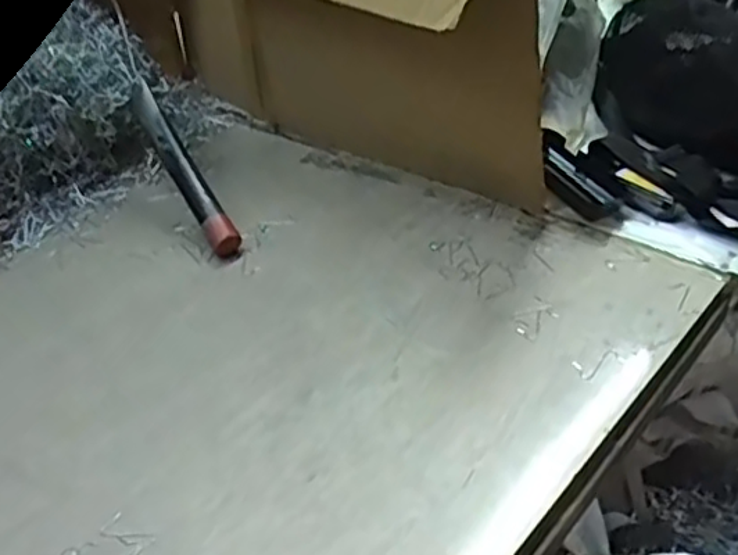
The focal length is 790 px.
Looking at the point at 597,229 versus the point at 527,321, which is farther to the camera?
the point at 597,229

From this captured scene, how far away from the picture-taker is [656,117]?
761 mm

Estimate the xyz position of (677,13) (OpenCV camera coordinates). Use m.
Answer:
(0.292, -0.250, 0.745)

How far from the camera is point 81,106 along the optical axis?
76.0 centimetres

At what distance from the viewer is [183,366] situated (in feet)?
1.92

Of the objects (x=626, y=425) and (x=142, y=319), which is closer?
(x=626, y=425)

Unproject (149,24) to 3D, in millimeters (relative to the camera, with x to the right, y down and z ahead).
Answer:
(-275, -317, 985)

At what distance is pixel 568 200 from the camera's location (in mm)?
693

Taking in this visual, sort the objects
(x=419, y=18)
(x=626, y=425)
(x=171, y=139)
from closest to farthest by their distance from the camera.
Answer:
(x=626, y=425) < (x=419, y=18) < (x=171, y=139)

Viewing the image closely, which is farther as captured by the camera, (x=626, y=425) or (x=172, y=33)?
(x=172, y=33)

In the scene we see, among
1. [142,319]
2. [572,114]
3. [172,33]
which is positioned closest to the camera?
[142,319]

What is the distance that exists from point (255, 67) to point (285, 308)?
35.8cm

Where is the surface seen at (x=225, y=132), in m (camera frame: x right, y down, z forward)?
(-0.163, -0.164, 0.893)

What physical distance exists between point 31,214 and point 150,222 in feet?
0.39

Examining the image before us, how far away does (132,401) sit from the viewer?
0.56 m

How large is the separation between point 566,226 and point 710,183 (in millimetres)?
142

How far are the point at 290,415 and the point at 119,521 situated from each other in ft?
0.41

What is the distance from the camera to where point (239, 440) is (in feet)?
1.69

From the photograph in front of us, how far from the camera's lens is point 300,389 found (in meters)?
0.56

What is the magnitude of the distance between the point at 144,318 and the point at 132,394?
0.09 m

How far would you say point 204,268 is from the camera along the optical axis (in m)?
0.69

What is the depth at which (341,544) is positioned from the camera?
0.45m

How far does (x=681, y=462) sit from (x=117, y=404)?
498 mm
